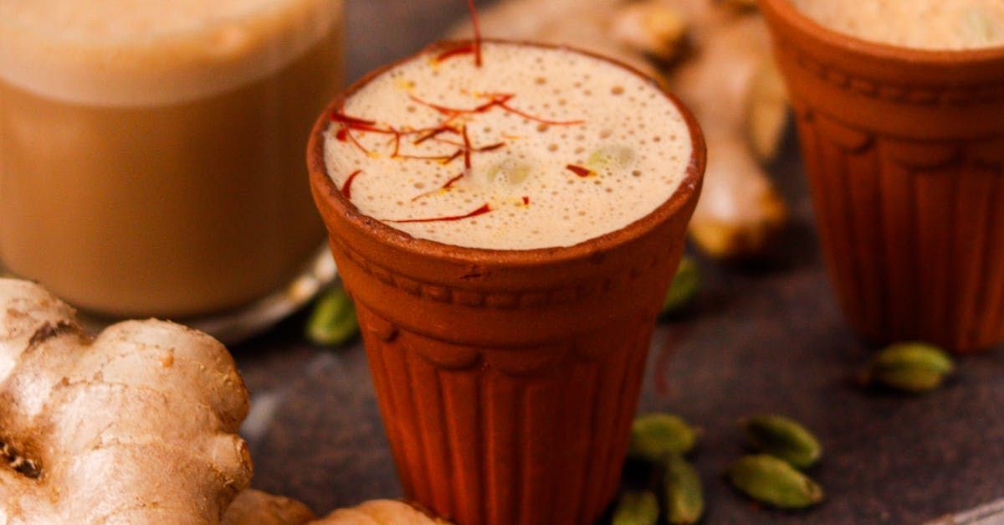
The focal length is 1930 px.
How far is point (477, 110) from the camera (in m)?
0.338
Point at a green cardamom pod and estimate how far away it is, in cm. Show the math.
Position in the image: (774, 481)
Opposite edges: (729, 468), (822, 498)
Size in pixels = √((822 - 729)² + (498 - 468)²) = 98 px
Physical size ≈ 1.9 cm
Depth = focal length · physical size / size in pixels = 1930 · 1.9 / 98 = 37.4 cm
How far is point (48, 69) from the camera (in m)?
0.366
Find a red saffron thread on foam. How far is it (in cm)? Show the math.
Position in the image: (489, 105)
Opposite edges: (408, 96), (583, 120)
Size in pixels = √((583 - 408)² + (120 - 96)²) = 177 px
Physical size ≈ 3.1 cm
Depth = focal length · physical size / size in pixels = 1930 · 3.1 / 177 = 33.8 cm
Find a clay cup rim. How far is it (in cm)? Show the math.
Position in the image: (497, 255)
Opposite edges: (310, 183), (699, 189)
Size in pixels = √((699 - 310)² + (189 - 183)²) = 389 px
Physical size ≈ 6.2 cm
Depth = focal length · physical size / size in pixels = 1930 · 6.2 / 389 = 30.8 cm
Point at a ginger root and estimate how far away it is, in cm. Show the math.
Position in the image: (736, 139)
Opposite edges: (734, 20), (738, 258)
Size in pixels = √((738 - 734)² + (258 - 20)²) = 238 px
Physical size ≈ 5.4 cm
Depth = focal length · physical size / size in pixels = 1930 · 5.4 / 238 = 43.8 cm
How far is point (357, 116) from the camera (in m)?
0.335
